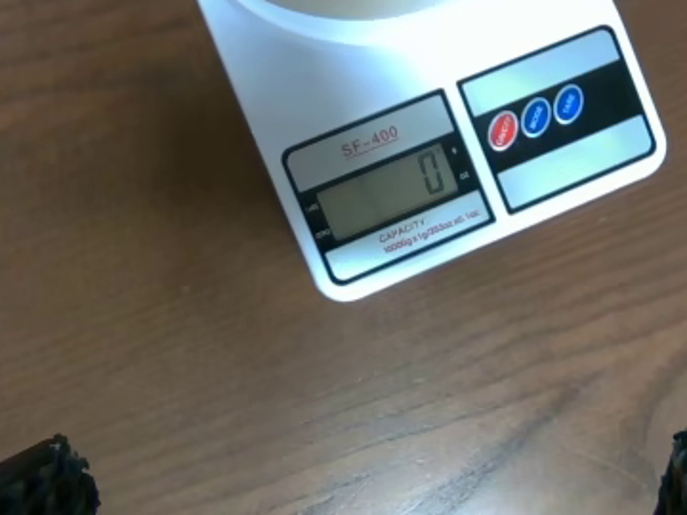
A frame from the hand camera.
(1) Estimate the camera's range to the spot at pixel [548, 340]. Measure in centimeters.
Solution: Roughly 24.5 centimeters.
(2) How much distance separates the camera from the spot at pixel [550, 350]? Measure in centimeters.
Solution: Roughly 24.5 centimeters.
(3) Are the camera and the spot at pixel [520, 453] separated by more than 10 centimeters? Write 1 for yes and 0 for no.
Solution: 1
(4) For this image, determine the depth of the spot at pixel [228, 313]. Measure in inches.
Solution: Roughly 9.7 inches.
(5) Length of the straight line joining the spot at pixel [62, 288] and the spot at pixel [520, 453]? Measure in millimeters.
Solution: Roughly 191 millimeters.
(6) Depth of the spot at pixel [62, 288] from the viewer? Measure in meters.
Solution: Roughly 0.248 meters.
